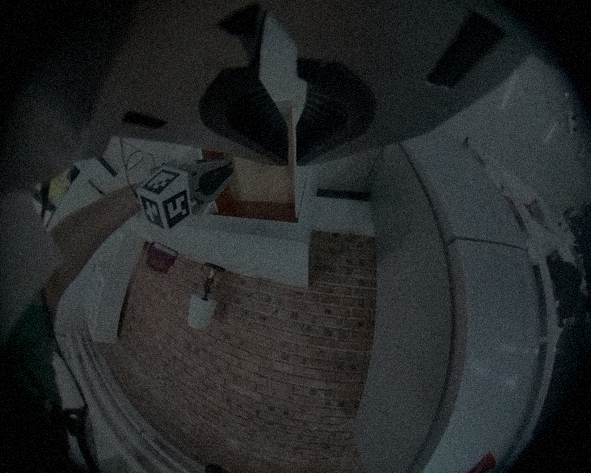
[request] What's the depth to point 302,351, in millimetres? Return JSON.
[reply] {"result_mm": 614}
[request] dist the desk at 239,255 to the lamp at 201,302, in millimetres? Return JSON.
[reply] {"result_mm": 482}
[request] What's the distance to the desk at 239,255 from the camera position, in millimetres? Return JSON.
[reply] {"result_mm": 434}
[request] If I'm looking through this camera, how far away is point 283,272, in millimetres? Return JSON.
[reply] {"result_mm": 523}
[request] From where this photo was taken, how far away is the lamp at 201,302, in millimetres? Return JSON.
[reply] {"result_mm": 633}
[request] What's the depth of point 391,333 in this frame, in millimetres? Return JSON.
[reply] {"result_mm": 409}
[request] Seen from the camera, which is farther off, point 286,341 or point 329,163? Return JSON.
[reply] {"result": "point 329,163"}
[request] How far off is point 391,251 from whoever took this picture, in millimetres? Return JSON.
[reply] {"result_mm": 555}
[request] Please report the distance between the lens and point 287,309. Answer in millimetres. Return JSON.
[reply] {"result_mm": 735}
